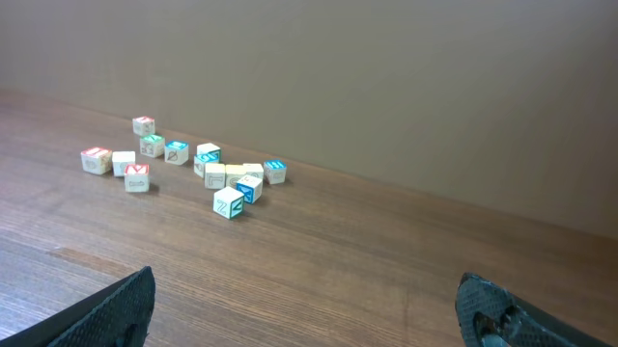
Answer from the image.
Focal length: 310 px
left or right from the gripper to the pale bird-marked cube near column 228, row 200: left
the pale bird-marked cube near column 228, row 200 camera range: 0.421m
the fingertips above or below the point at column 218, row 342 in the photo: above
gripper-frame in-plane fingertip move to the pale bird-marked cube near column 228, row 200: left by 0.106m, down by 0.138m
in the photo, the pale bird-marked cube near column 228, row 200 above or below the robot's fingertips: above
